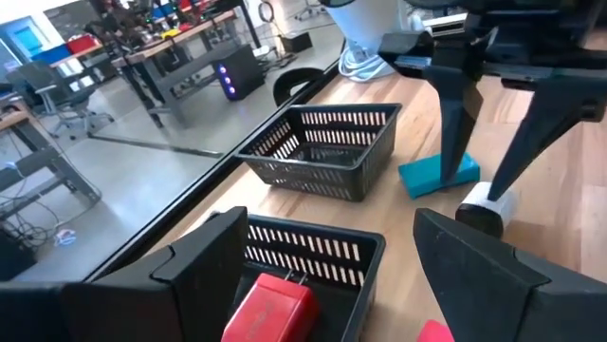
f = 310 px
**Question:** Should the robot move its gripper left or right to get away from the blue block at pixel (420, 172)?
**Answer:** Left

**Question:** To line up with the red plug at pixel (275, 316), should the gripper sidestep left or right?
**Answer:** Left

